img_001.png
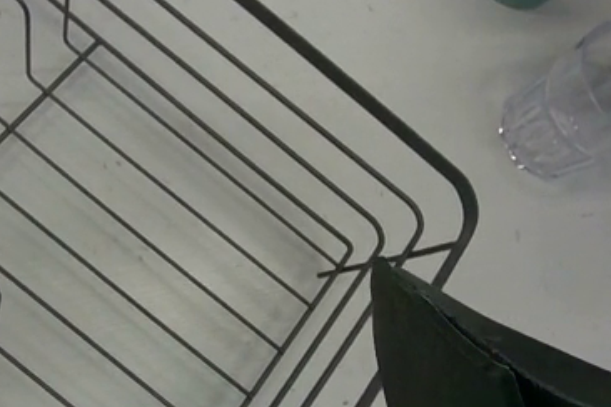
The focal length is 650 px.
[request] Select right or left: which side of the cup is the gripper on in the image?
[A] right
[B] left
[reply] B
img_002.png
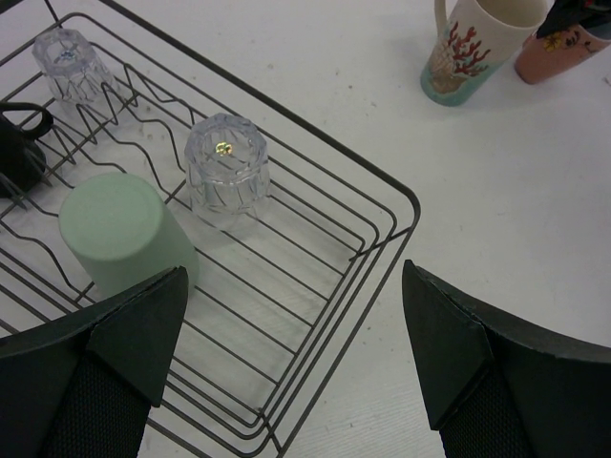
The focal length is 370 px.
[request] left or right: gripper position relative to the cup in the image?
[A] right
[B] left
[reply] A
